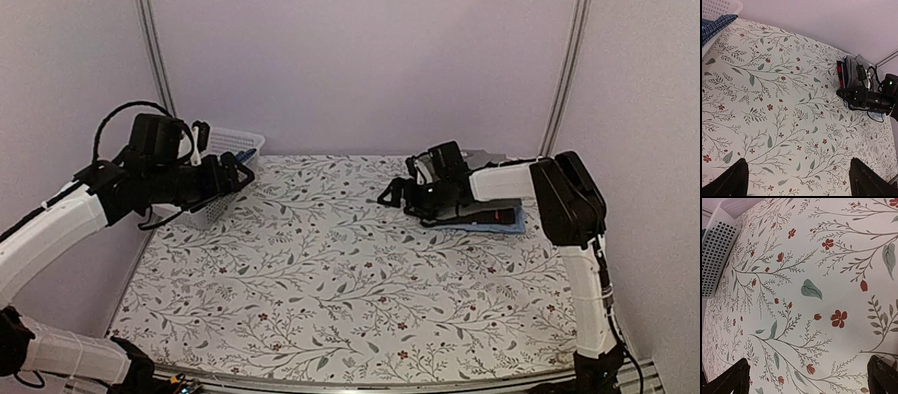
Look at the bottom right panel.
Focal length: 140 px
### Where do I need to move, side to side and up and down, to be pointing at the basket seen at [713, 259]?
Left by 281 mm; up by 38 mm.

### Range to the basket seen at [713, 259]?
Approx. 345 mm.

